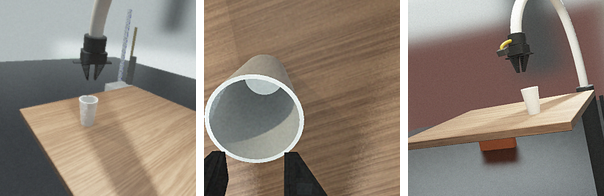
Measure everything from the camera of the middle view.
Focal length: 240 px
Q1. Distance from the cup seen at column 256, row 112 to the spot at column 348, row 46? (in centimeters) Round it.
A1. 12 cm

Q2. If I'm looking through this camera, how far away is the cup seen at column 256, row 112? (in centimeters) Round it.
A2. 23 cm

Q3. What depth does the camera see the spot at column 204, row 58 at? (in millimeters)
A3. 242 mm

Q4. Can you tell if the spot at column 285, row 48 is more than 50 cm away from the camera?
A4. nope

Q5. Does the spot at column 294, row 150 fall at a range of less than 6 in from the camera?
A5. nope

